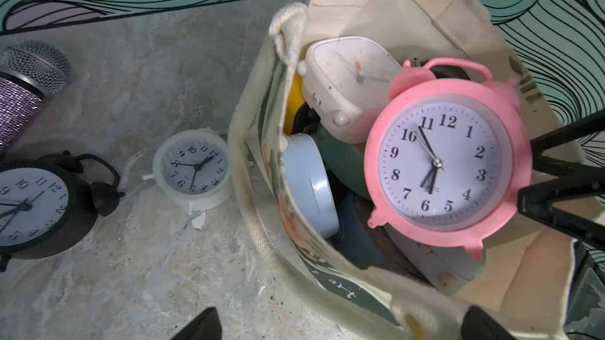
Input: how much left or right till im lined up with the bag at pixel <409, 9>
Output: 6.6 cm right
Input: what depth is the black alarm clock at pixel <49, 208> at
Output: 24.0 cm
Input: Tell me whether the hand should shift up or down, as the wrist camera sees it, to point at the bag at pixel <409, 9>.
Output: up
Input: Is the bag at pixel <409, 9> still farther away than 10 cm along the line the tool tip is pointing?
Output: yes
Input: Looking at the image, is the black alarm clock at pixel <49, 208> situated on the gripper's left or right?
Output: left
